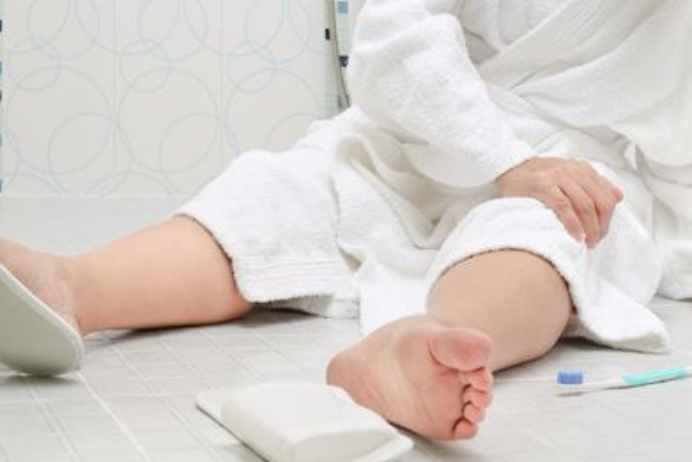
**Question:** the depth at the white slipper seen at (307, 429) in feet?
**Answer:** 6.9 ft

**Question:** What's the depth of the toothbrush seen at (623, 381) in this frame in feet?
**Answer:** 8.1 ft

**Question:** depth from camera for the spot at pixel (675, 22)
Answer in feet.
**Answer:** 9.5 ft

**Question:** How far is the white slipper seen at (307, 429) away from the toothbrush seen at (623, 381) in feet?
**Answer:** 1.7 ft

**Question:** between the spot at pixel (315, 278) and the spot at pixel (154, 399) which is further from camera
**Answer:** the spot at pixel (315, 278)

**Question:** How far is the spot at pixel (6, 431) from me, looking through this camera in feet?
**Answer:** 7.3 ft

